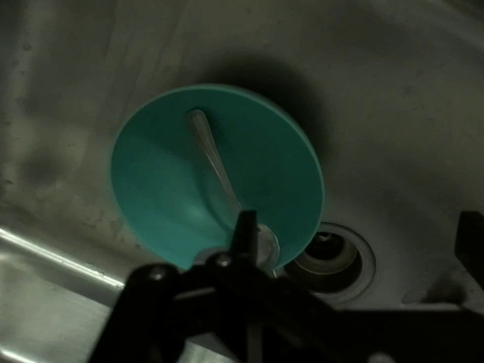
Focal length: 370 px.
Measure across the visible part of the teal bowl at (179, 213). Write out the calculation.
Actual size: about 16.8 cm
Opposite edges: (111, 178), (321, 173)
Apparent size = sqrt((321 - 111)^2 + (178 - 173)^2) = 210 px
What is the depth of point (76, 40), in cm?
32.2
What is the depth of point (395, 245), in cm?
37.8
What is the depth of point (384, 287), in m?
0.406
